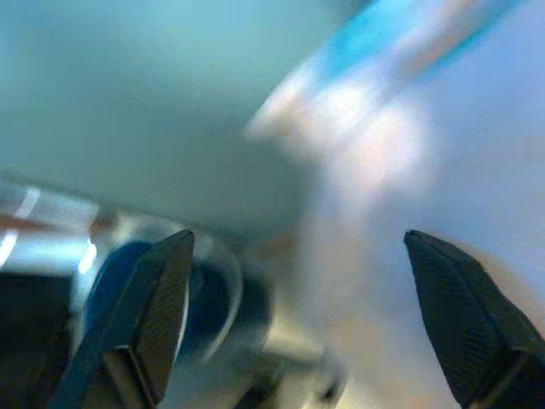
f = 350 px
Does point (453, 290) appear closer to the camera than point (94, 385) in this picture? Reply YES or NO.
NO.

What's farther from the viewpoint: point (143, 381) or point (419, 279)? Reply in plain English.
Point (419, 279) is the more distant one.

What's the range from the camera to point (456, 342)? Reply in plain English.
Its depth is about 8.2 centimetres.

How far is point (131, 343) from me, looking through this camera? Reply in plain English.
Point (131, 343) sits about 6.7 centimetres away.

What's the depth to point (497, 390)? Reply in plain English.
Maybe 7.0 centimetres.

